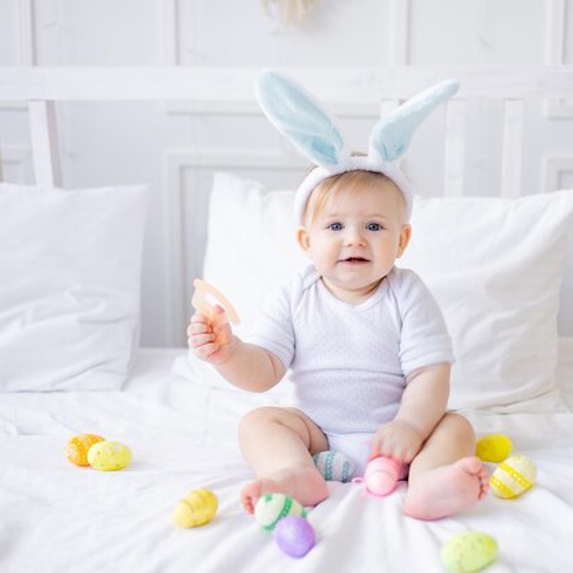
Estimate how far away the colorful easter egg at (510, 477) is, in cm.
93.8
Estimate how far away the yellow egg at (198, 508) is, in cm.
85.2
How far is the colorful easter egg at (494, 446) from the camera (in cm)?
110.1
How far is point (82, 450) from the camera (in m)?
1.077
